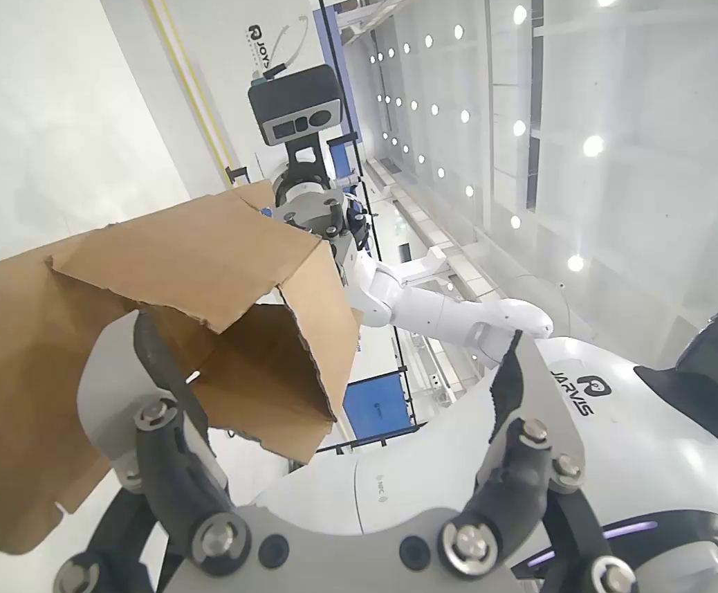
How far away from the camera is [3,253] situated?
24.2 cm

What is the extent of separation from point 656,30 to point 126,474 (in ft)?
16.252

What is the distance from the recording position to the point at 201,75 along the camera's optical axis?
2.581m

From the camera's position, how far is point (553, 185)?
4.842 meters

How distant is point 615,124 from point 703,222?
1.438 metres

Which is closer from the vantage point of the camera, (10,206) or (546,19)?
(10,206)

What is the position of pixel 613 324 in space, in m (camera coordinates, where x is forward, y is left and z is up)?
(4.361, -3.387, -0.372)

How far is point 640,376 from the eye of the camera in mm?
405

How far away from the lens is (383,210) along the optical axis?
7167 mm

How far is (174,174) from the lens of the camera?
605 mm

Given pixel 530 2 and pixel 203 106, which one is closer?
pixel 203 106

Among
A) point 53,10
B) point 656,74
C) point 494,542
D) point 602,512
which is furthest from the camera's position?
point 656,74

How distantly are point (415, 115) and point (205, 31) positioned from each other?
5.695m

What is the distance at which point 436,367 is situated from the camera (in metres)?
5.274

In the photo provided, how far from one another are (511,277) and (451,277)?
1.162 meters

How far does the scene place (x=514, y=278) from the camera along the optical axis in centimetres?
590.9

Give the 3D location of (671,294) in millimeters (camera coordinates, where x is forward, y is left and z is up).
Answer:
(3556, -3423, 31)
